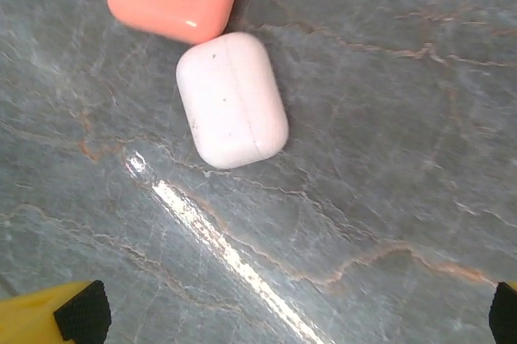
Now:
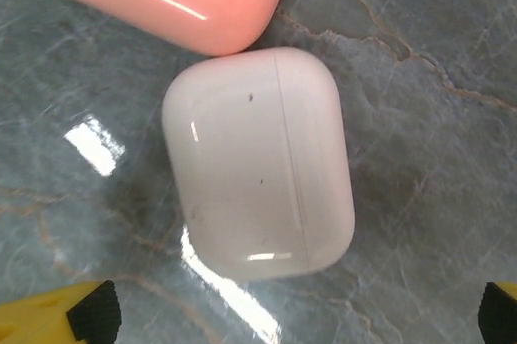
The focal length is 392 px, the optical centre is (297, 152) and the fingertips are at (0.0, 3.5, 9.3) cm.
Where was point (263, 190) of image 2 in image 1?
[225, 105]
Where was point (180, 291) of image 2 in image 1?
[199, 192]
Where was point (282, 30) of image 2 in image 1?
[239, 29]
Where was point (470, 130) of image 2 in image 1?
[362, 68]
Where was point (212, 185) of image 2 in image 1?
[199, 106]
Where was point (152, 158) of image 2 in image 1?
[178, 110]
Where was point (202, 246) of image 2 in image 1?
[199, 142]
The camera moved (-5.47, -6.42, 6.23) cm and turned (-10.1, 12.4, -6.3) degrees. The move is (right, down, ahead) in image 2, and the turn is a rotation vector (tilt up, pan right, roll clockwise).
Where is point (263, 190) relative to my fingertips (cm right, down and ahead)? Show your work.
Same point in image 1: (225, 105)
Lens distortion: small
Without the rotation = (225, 105) rotated by (10.1, -12.4, 6.3) degrees = (137, 13)
Shift in y = 13 - 190 = -177 px
Pixels from centre = 13 - 152 = -139 px
Depth = (focal length * move down - pixels from centre * move ahead) / shift = (392 * (-6.42) - (-139) * 6.23) / (-177) = (-2516.64 - (-865.97)) / (-177) = -1650.67 / (-177) = 9.3 cm
Right of the camera = (x - centre x) * depth / focal length = (263 - 297) * 9.3 / 392 = -0.8 cm
Down from the camera = (y - centre y) * depth / focal length = (190 - 152) * 9.3 / 392 = 0.9 cm
From the fingertips = (right, down, depth) - fingertips = (-0.8, 0.9, 9.3) - (0.0, 3.5, 9.3) = (-0.8, -2.6, 0.0) cm
Would closing now pinch that exact spot? no
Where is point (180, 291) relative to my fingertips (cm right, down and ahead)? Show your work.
Same point in image 1: (199, 192)
Lens distortion: small
Without the rotation = (199, 192) rotated by (10.1, -12.4, 6.3) degrees = (102, 106)
Shift in y = 106 - 291 = -185 px
Pixels from centre = 106 - 152 = -46 px
Depth = (focal length * move down - pixels from centre * move ahead) / shift = (392 * (-6.42) - (-46) * 6.23) / (-185) = (-2516.64 - (-286.58)) / (-185) = -2230.06 / (-185) = 12.1 cm
Right of the camera = (x - centre x) * depth / focal length = (180 - 297) * 12.1 / 392 = -3.6 cm
Down from the camera = (y - centre y) * depth / focal length = (291 - 152) * 12.1 / 392 = 4.3 cm
From the fingertips = (right, down, depth) - fingertips = (-3.6, 4.3, 12.1) - (0.0, 3.5, 9.3) = (-3.6, 0.8, 2.8) cm
Would closing now pinch that exact spot? no
